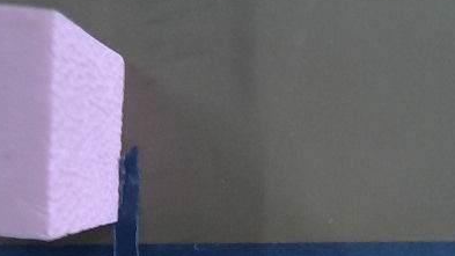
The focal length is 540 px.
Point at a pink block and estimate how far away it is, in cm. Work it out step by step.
Pixel: (28, 88)
Edges: (28, 7), (28, 238)
Apparent size = 238 - 7 = 231 px
Actual size ≈ 6.1 cm
Distance from the camera = focal length * actual size / apparent size = 540 * 6.1 / 231 = 14.3 cm
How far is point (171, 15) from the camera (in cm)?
20.1
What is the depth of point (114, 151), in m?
0.194
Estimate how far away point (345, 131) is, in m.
0.206
